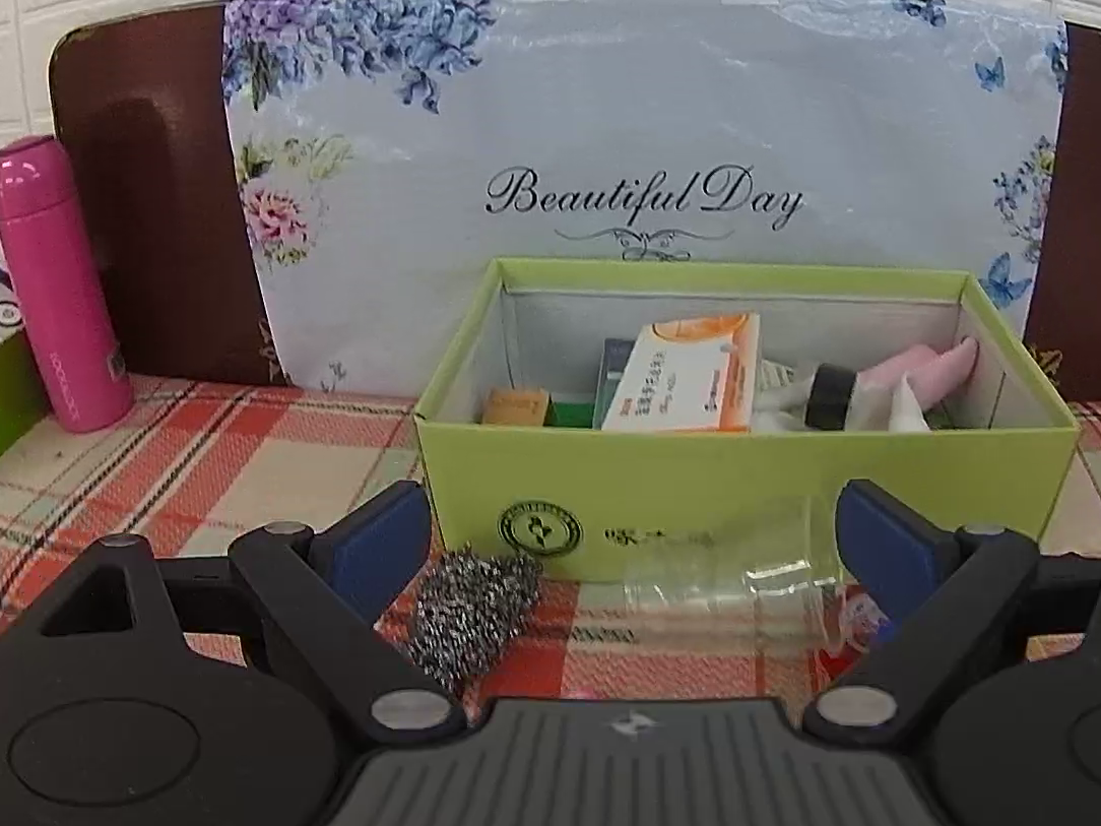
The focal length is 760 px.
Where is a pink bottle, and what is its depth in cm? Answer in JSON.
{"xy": [59, 290], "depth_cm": 38.0}
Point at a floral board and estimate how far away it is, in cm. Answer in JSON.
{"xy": [643, 127], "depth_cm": 39.1}
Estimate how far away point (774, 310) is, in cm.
42.6
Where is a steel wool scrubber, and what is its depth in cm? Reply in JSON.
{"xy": [475, 599], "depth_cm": 27.1}
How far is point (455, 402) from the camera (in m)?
0.326
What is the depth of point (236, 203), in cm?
41.6
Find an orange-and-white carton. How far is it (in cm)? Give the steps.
Position in the image: (689, 376)
Endpoints: (623, 372), (756, 372)
Apparent size = 756 - 623 = 133 px
Real size: about 6.5 cm
Distance = focal length * real size / apparent size = 760 * 6.5 / 133 = 37.1 cm
